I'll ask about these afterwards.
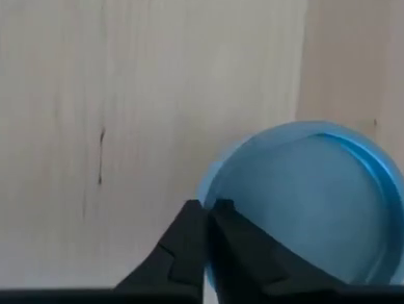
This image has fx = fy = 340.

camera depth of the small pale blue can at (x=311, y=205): 117 millimetres
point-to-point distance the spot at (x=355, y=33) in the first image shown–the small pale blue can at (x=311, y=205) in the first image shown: 66 millimetres
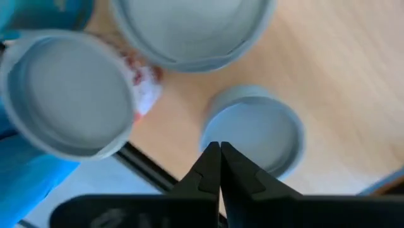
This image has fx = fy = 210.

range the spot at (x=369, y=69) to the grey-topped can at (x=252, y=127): 88 millimetres
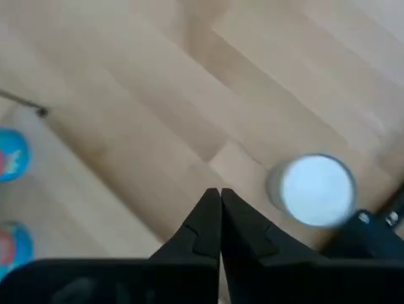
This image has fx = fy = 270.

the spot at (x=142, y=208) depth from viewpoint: 362 millimetres
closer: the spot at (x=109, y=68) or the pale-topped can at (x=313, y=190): the pale-topped can at (x=313, y=190)
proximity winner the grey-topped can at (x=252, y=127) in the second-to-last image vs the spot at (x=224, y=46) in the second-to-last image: the spot at (x=224, y=46) in the second-to-last image
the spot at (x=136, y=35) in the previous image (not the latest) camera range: 86 millimetres
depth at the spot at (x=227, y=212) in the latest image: 85 millimetres
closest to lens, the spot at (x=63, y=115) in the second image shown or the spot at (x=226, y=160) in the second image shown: the spot at (x=226, y=160) in the second image shown
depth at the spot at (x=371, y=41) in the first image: 130 millimetres
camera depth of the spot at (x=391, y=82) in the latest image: 347 millimetres
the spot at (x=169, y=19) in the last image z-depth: 385 millimetres
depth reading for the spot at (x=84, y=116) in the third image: 384 millimetres
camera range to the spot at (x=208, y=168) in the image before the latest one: 70 millimetres
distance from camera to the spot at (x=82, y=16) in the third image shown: 400 millimetres
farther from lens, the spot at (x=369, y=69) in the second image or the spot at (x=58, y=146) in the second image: the spot at (x=369, y=69) in the second image
